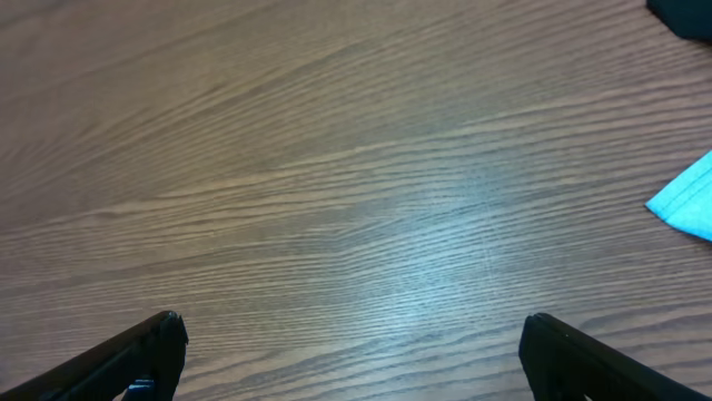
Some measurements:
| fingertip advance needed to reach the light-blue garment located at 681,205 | 0.147 m. |
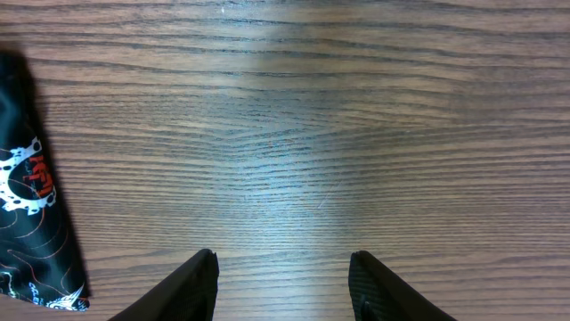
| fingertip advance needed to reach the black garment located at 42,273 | 0.073 m. |
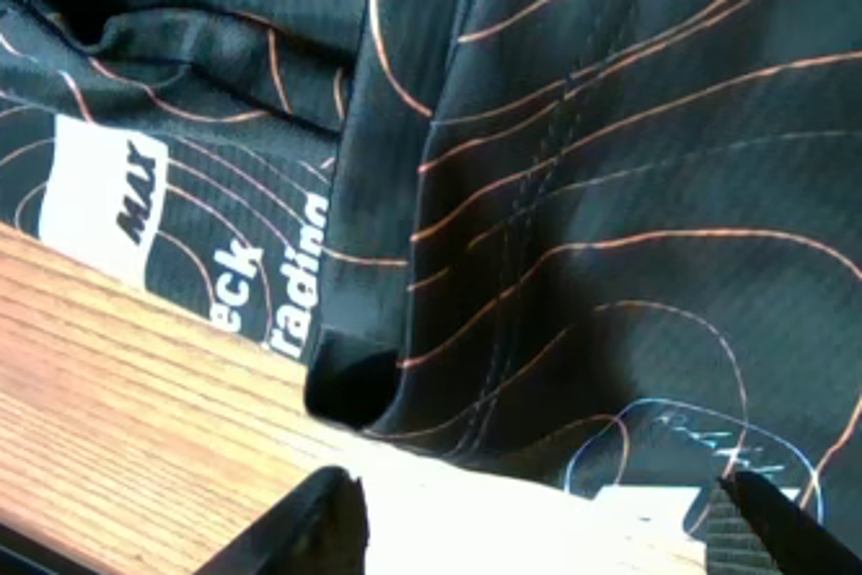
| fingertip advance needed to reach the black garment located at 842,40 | 0.034 m. |
